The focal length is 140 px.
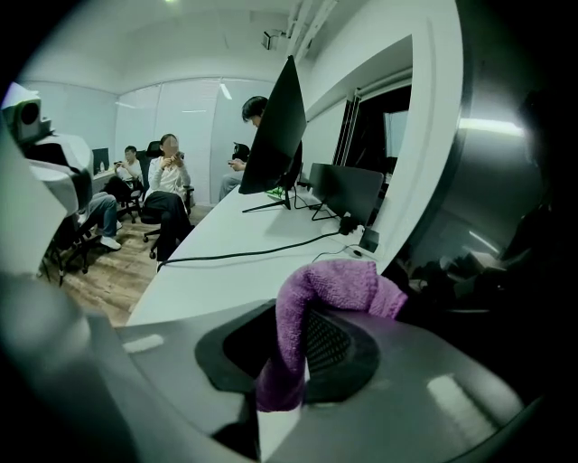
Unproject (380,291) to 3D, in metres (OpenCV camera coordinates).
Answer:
(0.058, 0.038, 0.073)

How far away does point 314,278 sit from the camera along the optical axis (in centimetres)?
8.8

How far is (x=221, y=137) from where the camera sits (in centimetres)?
200.0

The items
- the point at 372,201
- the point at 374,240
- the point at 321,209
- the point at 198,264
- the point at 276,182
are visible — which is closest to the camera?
the point at 198,264

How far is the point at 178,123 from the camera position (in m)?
1.66

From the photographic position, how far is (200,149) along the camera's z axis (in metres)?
2.01

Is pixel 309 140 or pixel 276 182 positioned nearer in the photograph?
pixel 276 182

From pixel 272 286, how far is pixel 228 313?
0.18 meters

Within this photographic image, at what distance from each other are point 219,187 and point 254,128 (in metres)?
1.28

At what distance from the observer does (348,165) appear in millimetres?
1138

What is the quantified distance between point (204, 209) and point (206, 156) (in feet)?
3.23

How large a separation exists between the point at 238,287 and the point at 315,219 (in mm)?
461

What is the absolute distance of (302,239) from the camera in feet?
1.42

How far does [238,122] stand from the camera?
1939 mm

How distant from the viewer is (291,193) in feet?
3.23

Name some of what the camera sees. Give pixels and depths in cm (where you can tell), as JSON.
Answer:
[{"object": "dark screen", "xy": [507, 217]}, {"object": "purple cloth", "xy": [315, 298], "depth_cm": 8.6}]

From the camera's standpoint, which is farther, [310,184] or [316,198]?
[310,184]

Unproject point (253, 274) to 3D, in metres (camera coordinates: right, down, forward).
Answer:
(-0.072, 0.088, 0.269)
